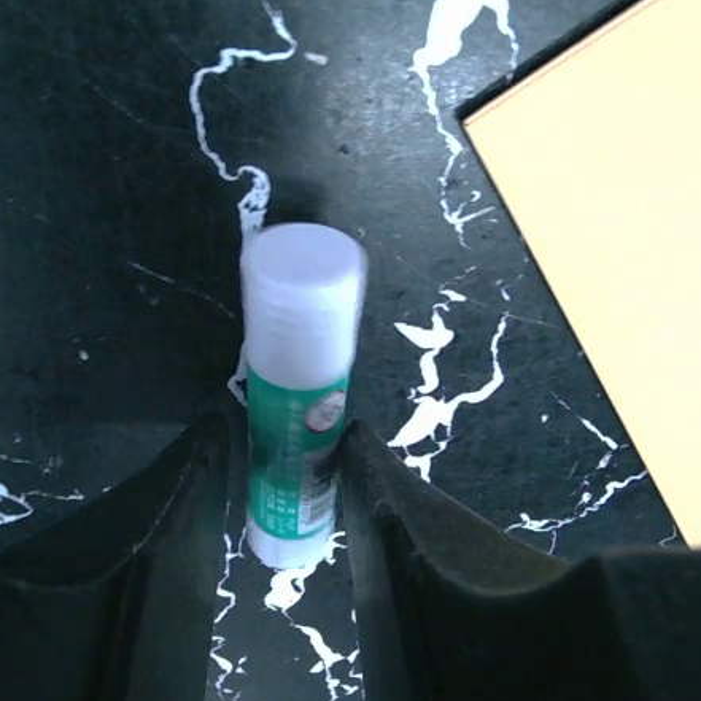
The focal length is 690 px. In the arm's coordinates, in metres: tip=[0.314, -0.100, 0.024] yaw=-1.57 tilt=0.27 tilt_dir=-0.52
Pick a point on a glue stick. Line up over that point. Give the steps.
Glue stick: pixel (299, 390)
Where the gripper would land: (281, 428)
Gap right in the picture ≈ 0.001 m
Gap up in the picture ≈ 0.024 m
Picture right, in the arm's axes = (cos(yaw), sin(yaw)) = (cos(-1.57), sin(-1.57)) = (0.001, -1.000)
Picture up, in the arm's axes = (-sin(yaw), cos(yaw)) = (1.000, 0.001)
Move = gap right × picture right + gap up × picture up = 0.001 × (0.001, -1.000) + 0.024 × (1.000, 0.001) = (0.024, -0.001) m
New position = tip + move = (0.314, -0.100) + (0.024, -0.001) = (0.338, -0.101) m
Length of the move = √(0.024² + (-0.001)²) = 0.024 m
Already lined up (within 0.02 m)? 0.024 ≥ 0.02, so no
